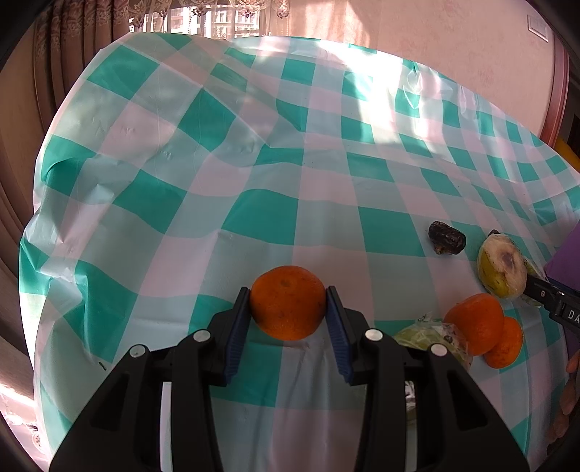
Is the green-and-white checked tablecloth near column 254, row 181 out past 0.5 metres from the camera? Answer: no
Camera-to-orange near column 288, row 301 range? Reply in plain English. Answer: I'd say 0.102 metres.
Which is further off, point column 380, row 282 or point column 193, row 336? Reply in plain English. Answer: Point column 380, row 282 lies farther out.
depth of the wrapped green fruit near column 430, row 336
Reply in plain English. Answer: 0.091 metres.
